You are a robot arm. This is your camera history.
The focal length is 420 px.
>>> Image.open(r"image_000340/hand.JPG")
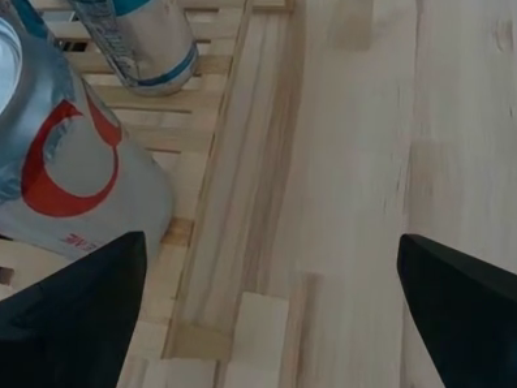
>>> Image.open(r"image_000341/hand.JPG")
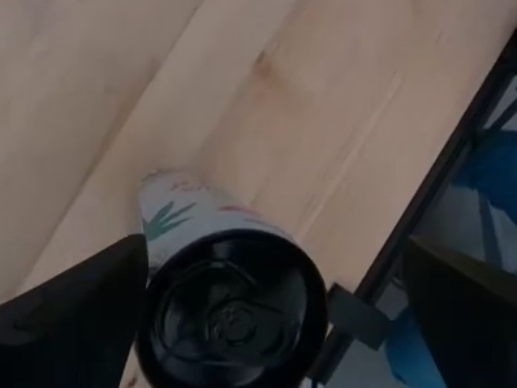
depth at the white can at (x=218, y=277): 5 inches.
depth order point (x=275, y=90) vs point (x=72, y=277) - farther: Point (x=275, y=90).
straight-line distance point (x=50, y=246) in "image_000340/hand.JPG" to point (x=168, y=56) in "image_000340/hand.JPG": 5 inches.
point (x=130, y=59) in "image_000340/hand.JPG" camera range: 9 inches.
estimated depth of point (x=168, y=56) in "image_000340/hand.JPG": 9 inches.
